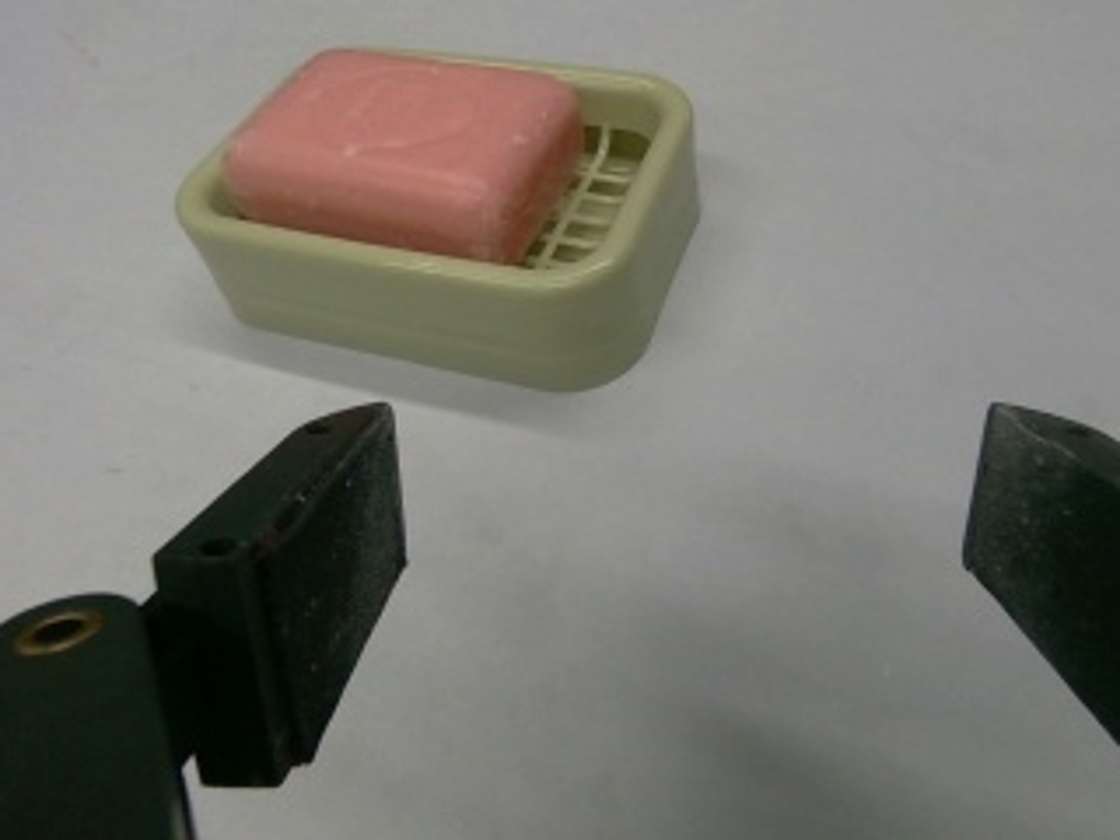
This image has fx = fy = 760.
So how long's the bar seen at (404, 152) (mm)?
80mm.
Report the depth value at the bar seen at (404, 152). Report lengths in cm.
17.4cm.
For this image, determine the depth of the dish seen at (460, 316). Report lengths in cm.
17.4cm.
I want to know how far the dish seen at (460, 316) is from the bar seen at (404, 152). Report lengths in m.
0.040m.
